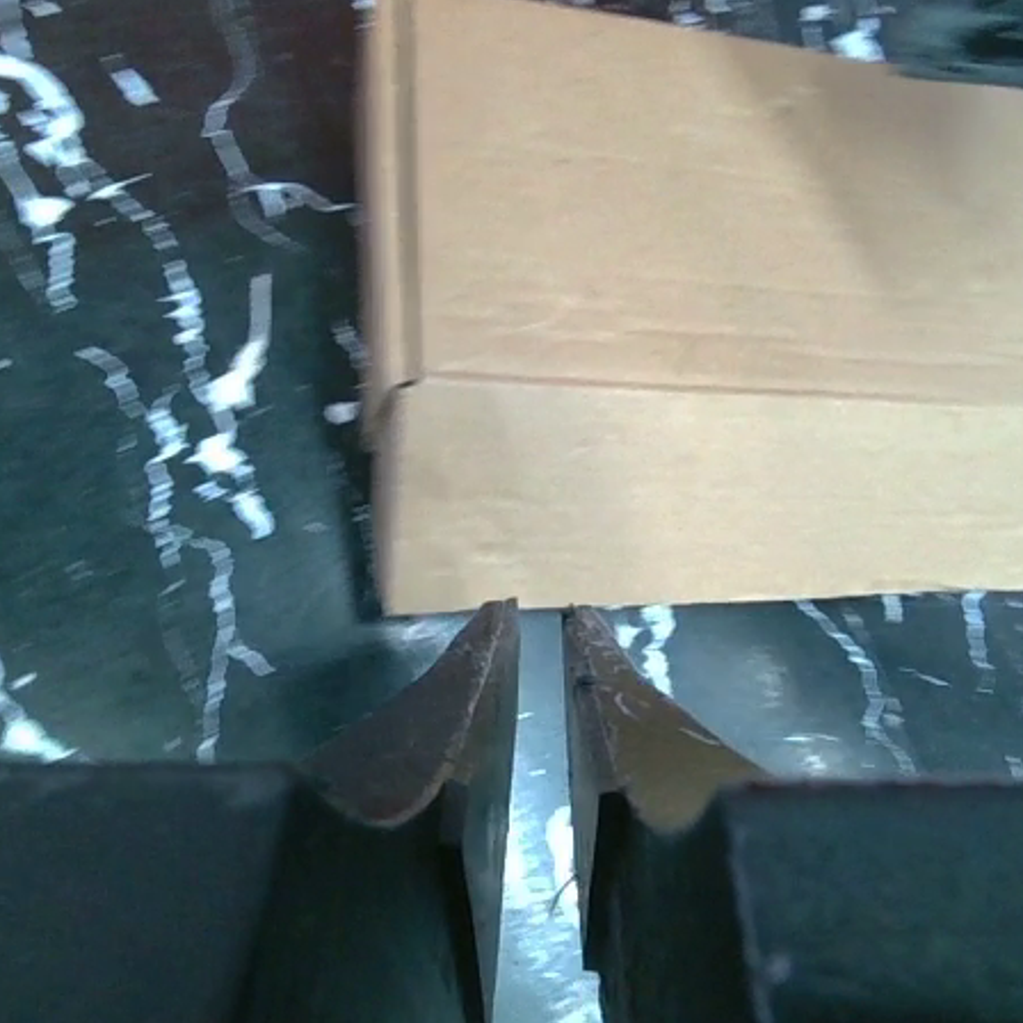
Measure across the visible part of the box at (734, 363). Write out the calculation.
Actual size: about 13.3 cm
Edge pixels: (730, 37), (738, 599)
Apparent size = sqrt((738 - 730)^2 + (599 - 37)^2) = 562 px
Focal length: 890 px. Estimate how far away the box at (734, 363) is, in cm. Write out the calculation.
Depth = focal length * actual size / apparent size = 890 * 13.3 / 562 = 21.1 cm
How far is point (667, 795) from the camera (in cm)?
7.4
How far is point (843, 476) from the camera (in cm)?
20.4
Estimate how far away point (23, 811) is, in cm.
3.3
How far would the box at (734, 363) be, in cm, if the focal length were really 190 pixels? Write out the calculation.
Depth = focal length * actual size / apparent size = 190 * 13.3 / 562 = 4.5 cm
